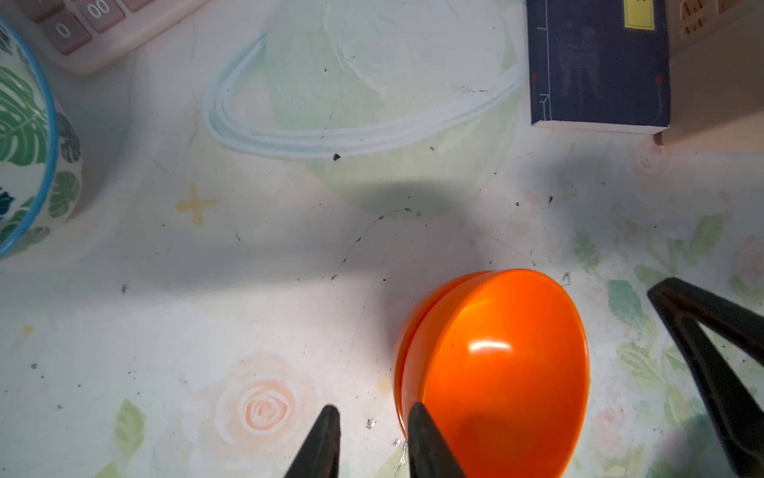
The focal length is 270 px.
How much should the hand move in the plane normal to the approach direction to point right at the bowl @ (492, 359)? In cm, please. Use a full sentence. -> The in-plane displacement from the gripper axis to the bowl @ (492, 359) amounts to 7.6 cm to the right and 4.5 cm down.
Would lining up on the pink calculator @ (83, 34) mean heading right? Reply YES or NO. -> NO
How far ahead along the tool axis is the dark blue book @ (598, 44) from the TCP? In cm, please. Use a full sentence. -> The axial distance from the jaws to the dark blue book @ (598, 44) is 21.0 cm.
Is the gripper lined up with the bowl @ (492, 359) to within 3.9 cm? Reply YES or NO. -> NO
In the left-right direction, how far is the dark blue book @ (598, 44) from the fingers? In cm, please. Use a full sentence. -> Taken left-right from the claw, the dark blue book @ (598, 44) is located 18.6 cm to the right.
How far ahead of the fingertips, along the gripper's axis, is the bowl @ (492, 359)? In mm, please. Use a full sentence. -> In the gripper's forward direction, the gap from the tips to the bowl @ (492, 359) measures 62 mm.
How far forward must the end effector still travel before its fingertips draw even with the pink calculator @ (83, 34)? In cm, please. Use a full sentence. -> Looking down the gripper's axis, the fingertips are behind the pink calculator @ (83, 34) by 11.5 cm.
